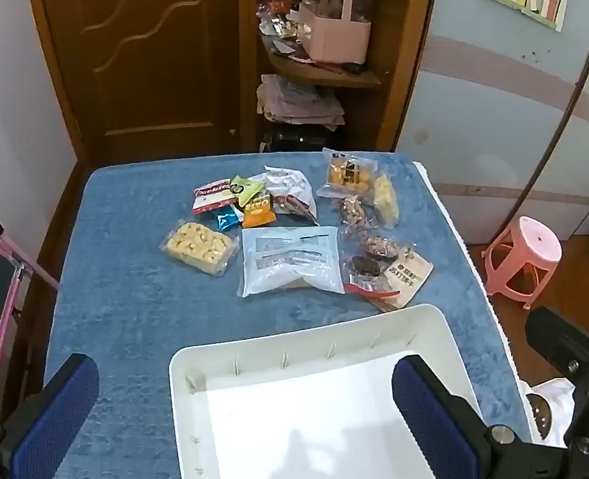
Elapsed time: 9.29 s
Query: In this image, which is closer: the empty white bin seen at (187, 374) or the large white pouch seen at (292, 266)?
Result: empty white bin
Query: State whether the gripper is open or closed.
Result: open
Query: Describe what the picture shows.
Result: Assorted packaged snacks and a white pouch lie on a blue-covered table behind an empty white bin, with dark gripper fingers in the foreground.
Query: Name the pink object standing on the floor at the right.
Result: a plastic stool
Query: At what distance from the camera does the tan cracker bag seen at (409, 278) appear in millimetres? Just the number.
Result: 507
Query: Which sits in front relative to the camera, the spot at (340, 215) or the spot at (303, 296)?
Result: spot at (303, 296)
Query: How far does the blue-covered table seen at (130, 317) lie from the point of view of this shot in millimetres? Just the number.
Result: 426
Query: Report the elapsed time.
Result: 9.29 s
